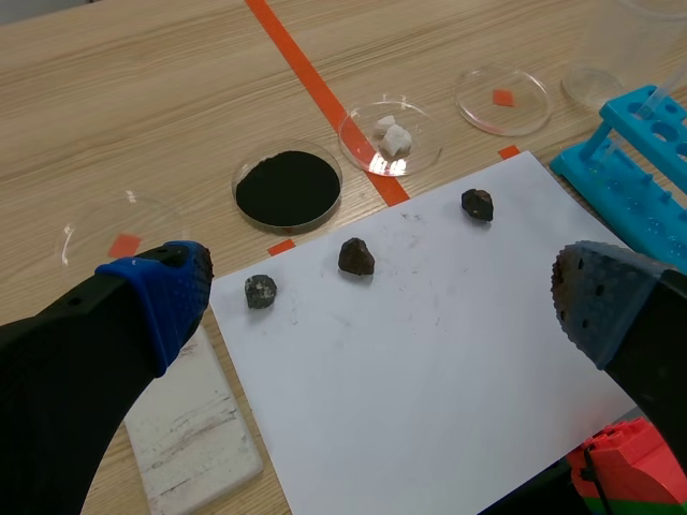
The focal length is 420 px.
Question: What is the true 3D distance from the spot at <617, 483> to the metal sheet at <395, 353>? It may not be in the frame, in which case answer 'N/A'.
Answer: N/A

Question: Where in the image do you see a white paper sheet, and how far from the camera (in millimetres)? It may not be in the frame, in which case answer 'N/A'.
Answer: <429, 354>, 285 mm

